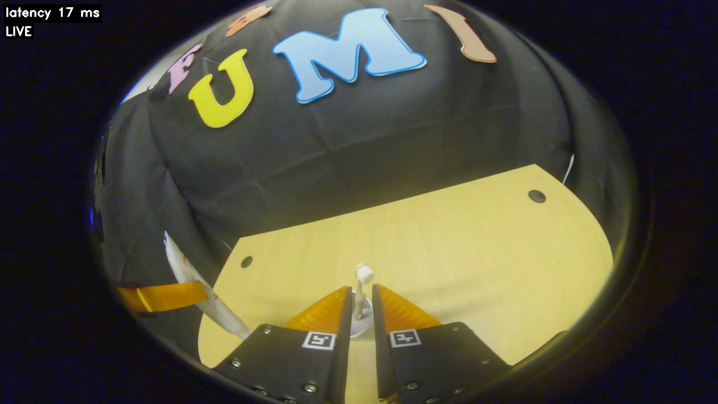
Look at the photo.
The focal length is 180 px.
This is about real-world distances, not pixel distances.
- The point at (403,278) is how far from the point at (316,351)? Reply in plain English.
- About 25.3 centimeters apart.
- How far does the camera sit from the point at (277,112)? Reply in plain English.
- Depth: 38.4 centimeters.
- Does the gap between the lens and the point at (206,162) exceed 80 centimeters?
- No.
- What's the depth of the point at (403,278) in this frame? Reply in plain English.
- About 28.7 centimeters from the camera.
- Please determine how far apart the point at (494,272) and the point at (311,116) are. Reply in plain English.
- It comes to 53.8 centimeters.
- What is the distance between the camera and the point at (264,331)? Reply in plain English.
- Approximately 6.9 centimeters.
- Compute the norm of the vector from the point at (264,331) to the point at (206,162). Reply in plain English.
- I get 72.7 centimeters.
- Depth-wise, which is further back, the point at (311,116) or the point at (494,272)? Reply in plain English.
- The more distant is the point at (311,116).
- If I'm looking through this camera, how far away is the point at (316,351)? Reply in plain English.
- Maybe 5.9 centimeters.
